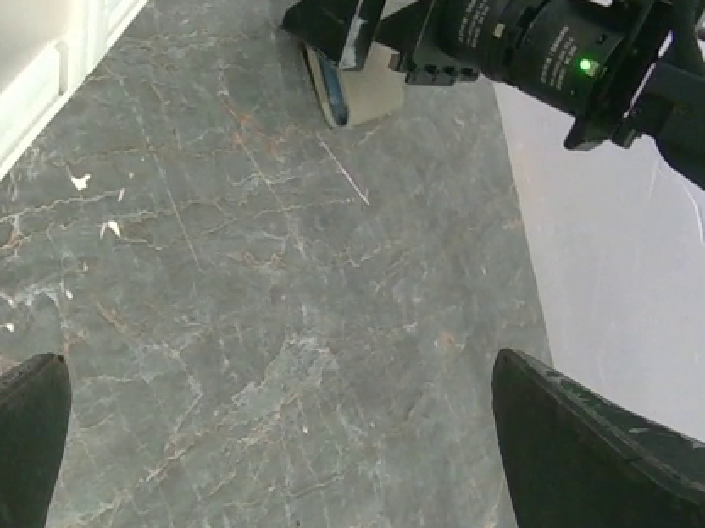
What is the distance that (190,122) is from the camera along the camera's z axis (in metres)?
0.38

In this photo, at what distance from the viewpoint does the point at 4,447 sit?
10.9 centimetres

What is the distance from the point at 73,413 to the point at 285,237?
0.18 m

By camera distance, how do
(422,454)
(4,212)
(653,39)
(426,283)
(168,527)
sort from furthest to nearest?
(426,283), (422,454), (653,39), (168,527), (4,212)

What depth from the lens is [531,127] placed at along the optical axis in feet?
2.85

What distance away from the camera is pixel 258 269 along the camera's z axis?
403mm

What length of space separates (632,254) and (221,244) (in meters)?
0.56

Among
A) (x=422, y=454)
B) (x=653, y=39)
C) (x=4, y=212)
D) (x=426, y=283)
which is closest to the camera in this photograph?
(x=4, y=212)

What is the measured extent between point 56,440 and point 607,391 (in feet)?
2.49

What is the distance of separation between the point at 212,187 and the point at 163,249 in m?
0.06

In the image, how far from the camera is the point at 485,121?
0.80 m

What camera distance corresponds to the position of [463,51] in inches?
16.71

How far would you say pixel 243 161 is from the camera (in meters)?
0.41

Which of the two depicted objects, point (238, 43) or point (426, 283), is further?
point (426, 283)

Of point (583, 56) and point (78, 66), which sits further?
point (583, 56)

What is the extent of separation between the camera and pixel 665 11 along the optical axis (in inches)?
14.51

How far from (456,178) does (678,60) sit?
0.33 meters

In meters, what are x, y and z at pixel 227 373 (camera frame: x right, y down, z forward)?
(-0.064, 0.055, 0.364)

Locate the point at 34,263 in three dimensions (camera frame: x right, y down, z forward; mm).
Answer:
(-127, 0, 282)

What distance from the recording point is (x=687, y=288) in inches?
30.69

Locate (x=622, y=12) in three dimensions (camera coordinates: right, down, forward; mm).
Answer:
(133, -125, 378)

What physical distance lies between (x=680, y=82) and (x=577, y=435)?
29.4 centimetres

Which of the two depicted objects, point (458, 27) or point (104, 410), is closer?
point (104, 410)
